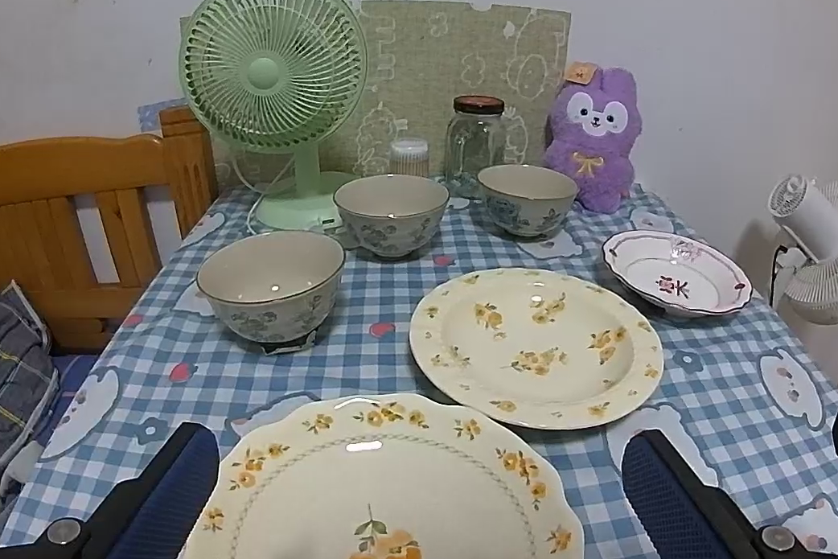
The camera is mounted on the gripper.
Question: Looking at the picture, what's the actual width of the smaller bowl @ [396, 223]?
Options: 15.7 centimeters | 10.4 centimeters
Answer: 10.4 centimeters

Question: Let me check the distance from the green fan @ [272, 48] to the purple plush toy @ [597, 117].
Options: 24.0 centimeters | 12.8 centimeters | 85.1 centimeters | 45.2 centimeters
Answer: 45.2 centimeters

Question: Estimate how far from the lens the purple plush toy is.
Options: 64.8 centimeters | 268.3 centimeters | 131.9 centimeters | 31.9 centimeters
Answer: 64.8 centimeters

